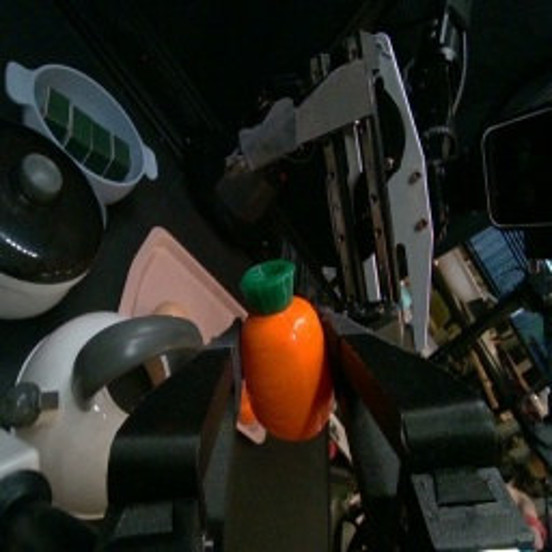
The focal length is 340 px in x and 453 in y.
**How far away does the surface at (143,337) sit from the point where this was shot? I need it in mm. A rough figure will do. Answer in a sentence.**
The camera is separated from the surface at (143,337) by 229 mm.

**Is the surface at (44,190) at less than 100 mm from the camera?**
no

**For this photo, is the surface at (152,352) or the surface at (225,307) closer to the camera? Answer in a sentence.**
Comparing the surface at (152,352) with the surface at (225,307), the nearer to the camera is the surface at (152,352).

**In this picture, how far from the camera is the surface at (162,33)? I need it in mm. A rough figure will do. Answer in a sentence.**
From the look of it, the surface at (162,33) is 590 mm from the camera.

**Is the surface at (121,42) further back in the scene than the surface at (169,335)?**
yes

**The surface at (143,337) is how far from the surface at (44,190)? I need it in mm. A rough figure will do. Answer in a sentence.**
Going straight from the surface at (44,190) to the surface at (143,337) covers 120 mm.

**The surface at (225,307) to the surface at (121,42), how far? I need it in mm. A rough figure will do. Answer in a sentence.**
Between the surface at (225,307) and the surface at (121,42), the distance is 376 mm.

